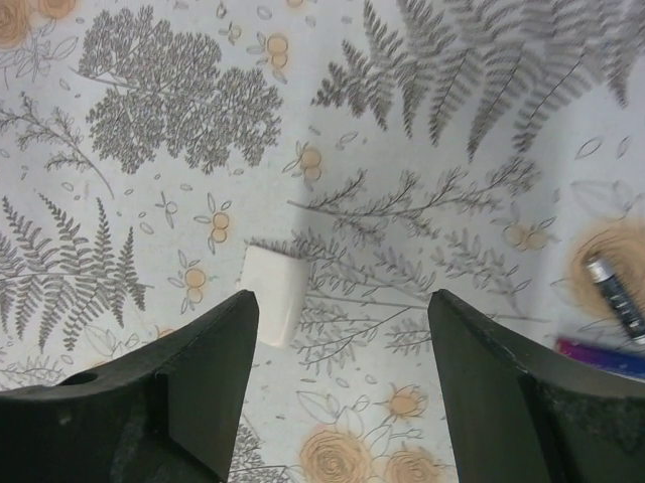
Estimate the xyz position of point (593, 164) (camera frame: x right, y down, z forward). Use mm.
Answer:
(120, -34, 186)

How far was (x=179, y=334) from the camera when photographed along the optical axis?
0.105m

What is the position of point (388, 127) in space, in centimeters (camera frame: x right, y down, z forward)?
(3.2, -5.5, 21.0)

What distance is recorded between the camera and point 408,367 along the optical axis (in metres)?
0.218

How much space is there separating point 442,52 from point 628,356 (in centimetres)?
16.2

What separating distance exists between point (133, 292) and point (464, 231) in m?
0.191

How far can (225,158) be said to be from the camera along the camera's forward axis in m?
0.237

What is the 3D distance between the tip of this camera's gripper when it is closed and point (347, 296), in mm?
76

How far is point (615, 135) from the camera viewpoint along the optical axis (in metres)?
0.182

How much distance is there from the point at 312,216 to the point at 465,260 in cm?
7.9

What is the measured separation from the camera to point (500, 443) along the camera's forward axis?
3.12 inches

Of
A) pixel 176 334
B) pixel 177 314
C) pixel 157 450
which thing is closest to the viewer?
pixel 157 450

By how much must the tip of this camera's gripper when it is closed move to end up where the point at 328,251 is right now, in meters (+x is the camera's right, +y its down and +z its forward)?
(-0.004, -0.015, 0.076)

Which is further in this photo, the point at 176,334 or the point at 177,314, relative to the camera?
the point at 177,314

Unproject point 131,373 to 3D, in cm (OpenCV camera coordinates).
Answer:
(-3.4, 2.4, 8.0)

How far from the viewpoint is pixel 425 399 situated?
0.217 m

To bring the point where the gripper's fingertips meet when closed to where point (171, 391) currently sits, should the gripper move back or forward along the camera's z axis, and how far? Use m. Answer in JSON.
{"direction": "back", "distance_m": 0.070}

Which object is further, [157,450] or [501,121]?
[501,121]

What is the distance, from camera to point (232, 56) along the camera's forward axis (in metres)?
0.231

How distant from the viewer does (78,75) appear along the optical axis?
0.853 ft

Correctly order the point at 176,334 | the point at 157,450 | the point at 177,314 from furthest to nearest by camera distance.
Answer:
1. the point at 177,314
2. the point at 176,334
3. the point at 157,450

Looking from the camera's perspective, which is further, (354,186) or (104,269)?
(104,269)

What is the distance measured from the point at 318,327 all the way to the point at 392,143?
0.102 meters

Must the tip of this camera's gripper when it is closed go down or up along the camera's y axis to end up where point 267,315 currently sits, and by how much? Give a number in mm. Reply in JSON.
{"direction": "down", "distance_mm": 20}

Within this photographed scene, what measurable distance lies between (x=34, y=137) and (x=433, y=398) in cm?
27.8

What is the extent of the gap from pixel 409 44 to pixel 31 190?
9.48 inches

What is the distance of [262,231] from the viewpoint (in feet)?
0.769
